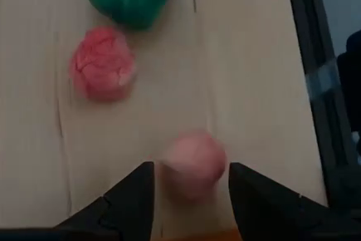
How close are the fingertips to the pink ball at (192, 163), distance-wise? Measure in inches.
0.2 in

